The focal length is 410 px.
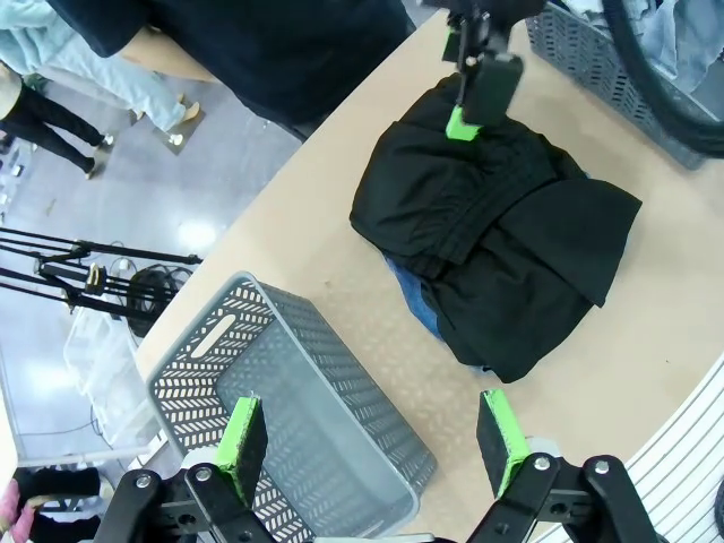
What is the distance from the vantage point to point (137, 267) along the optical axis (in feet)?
6.508

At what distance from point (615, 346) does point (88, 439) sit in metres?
2.721

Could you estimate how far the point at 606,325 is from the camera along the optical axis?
0.386 m

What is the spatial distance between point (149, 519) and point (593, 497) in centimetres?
11.1

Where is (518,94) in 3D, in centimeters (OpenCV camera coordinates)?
(20.2, -22.9, 46.5)

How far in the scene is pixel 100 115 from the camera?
2.539m

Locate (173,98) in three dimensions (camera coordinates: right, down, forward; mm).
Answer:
(-964, -896, 1830)

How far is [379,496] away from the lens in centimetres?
44.6

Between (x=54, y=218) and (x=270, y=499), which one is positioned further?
(x=54, y=218)

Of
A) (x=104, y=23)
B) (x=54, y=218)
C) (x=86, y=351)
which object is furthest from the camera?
(x=54, y=218)

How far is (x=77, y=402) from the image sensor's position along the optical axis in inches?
82.29

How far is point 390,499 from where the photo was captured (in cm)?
44.1

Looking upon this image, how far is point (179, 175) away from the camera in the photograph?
77.60 inches

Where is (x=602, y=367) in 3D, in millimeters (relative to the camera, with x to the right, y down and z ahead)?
(261, 102, 381)

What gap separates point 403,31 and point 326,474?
2.415 feet

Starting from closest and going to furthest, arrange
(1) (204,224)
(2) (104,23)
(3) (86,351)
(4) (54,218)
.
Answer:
(2) (104,23) → (1) (204,224) → (3) (86,351) → (4) (54,218)

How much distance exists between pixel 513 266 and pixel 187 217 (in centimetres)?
183.4

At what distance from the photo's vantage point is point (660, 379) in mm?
351

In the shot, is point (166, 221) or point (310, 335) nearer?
point (310, 335)

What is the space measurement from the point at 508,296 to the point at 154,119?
80.30 inches

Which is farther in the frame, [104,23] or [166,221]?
[166,221]

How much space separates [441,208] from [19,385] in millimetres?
3786

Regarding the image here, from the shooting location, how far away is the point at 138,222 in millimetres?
2051
